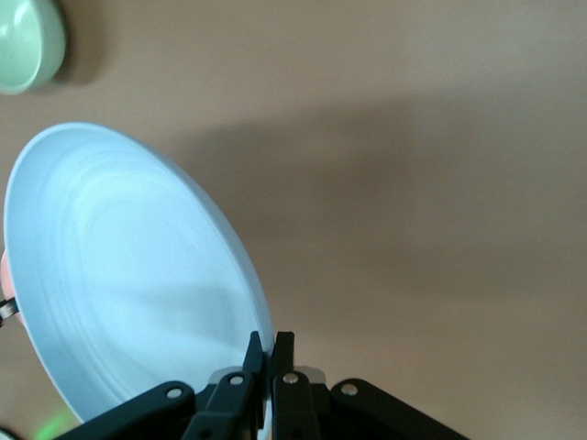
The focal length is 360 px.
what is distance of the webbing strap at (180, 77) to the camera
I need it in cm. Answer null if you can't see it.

null

In the actual world, the spot at pixel (102, 346) is how far from the spot at pixel (7, 164)? I need it in cm.

46.0 centimetres.

I'd like to know the distance between the plate at (128, 274) and the spot at pixel (426, 316). I need it in cm. Answer null if you can't see it.

31.2 centimetres.

Less than 10 centimetres from the camera: is that where the spot at pixel (277, 342) is? Reply YES or NO.

NO.

